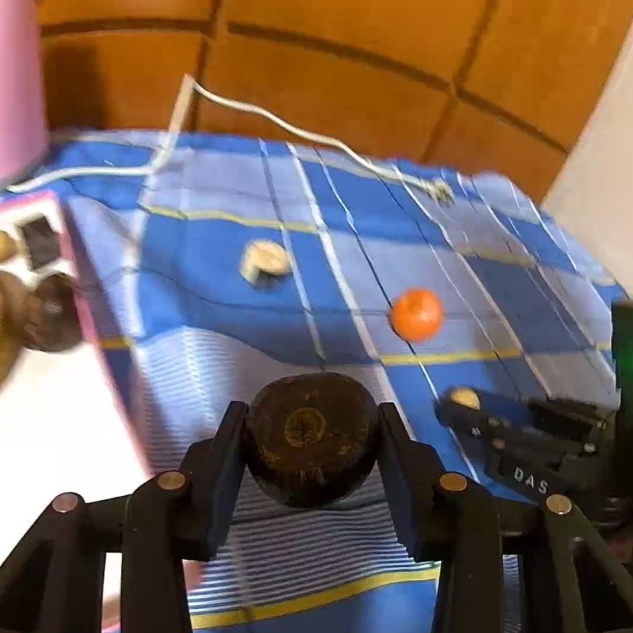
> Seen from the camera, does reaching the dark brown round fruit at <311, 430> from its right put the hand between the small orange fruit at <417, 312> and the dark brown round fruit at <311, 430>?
yes
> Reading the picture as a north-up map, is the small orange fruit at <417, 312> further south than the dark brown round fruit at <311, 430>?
no
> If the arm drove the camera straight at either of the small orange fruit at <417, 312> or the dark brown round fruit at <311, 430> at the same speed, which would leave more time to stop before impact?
the small orange fruit
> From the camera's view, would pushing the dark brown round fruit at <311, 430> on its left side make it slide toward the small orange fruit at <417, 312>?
yes
